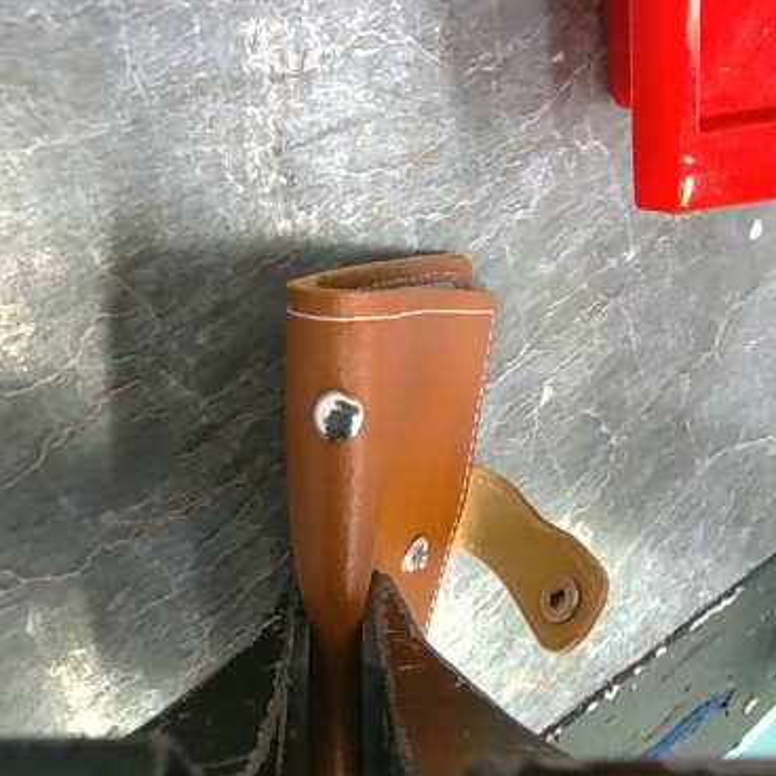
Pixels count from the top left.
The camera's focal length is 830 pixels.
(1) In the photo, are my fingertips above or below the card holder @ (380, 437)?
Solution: below
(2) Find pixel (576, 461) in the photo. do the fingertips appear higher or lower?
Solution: lower
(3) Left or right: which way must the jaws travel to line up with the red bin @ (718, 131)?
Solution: right
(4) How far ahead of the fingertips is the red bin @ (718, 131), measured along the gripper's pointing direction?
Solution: approximately 57 mm
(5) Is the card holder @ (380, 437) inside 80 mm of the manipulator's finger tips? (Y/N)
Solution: Y
